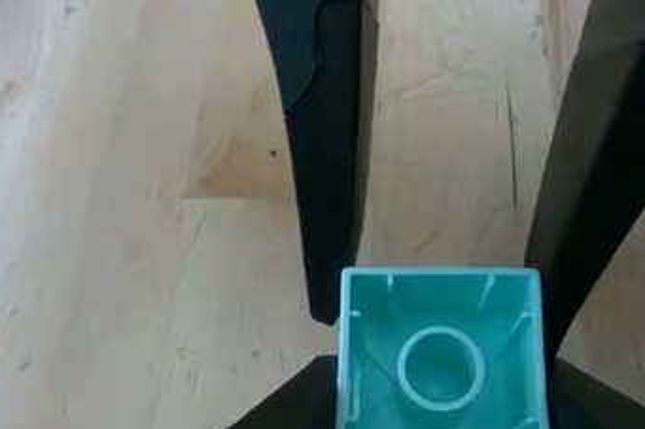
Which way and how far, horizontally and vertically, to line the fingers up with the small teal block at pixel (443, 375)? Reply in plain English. 0.0 centimetres right and 0.6 centimetres up in the end effector's frame.
